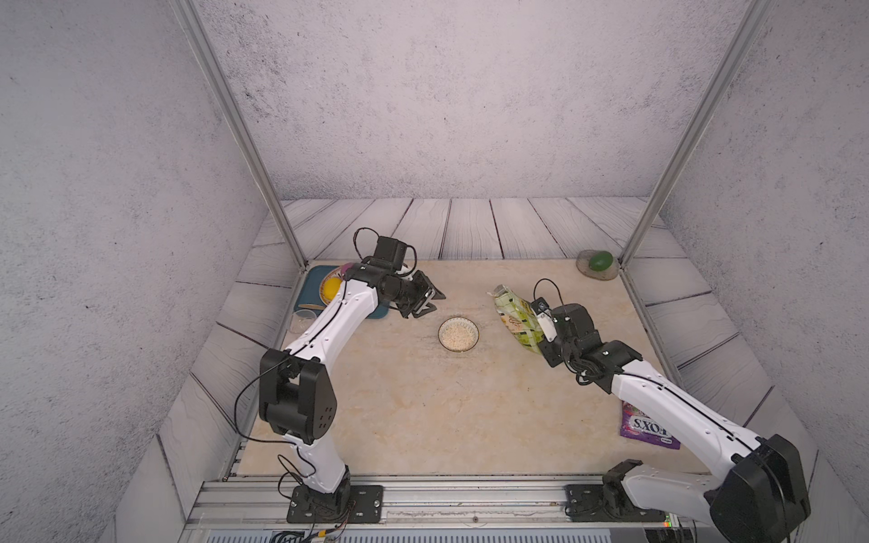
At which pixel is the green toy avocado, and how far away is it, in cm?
(599, 261), 117.1 cm
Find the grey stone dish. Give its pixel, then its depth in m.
(582, 260), 1.220 m
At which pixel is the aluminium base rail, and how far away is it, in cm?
(415, 510), 74.0 cm
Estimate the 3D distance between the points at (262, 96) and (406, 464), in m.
0.965
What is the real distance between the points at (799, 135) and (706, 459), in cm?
64.5
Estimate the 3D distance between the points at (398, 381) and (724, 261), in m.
0.879
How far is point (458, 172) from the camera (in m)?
1.010
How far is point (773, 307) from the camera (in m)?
0.709
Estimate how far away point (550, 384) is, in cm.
93.7
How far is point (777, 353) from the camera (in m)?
0.700
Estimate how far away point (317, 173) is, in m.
1.012
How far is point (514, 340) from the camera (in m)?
0.925
